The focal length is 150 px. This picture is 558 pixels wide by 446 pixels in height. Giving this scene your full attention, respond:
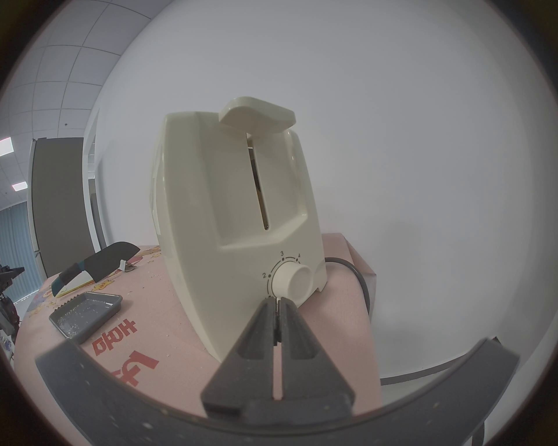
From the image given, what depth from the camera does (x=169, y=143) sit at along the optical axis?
0.200 ft

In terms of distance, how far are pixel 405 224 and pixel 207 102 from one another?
24.42 inches

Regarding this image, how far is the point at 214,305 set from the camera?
7.3 cm

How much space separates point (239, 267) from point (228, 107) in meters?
0.090

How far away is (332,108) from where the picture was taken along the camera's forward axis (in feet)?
0.878

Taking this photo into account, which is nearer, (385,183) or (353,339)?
(353,339)

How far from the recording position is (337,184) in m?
0.303

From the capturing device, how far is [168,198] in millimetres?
61

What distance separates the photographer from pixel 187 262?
6.6 cm

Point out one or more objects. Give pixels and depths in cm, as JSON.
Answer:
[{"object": "dial", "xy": [290, 279], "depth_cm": 9.0}]

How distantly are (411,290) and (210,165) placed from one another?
1.536ft

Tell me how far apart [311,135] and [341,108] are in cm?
9.2

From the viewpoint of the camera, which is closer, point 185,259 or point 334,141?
point 185,259

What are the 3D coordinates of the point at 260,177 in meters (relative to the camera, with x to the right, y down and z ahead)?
(-0.012, -0.031, 0.099)

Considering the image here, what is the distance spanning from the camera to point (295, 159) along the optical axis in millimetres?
123

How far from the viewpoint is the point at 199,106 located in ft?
1.209

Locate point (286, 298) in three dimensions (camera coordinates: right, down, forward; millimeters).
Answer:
(5, 47, 88)

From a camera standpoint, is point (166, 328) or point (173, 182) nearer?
point (173, 182)
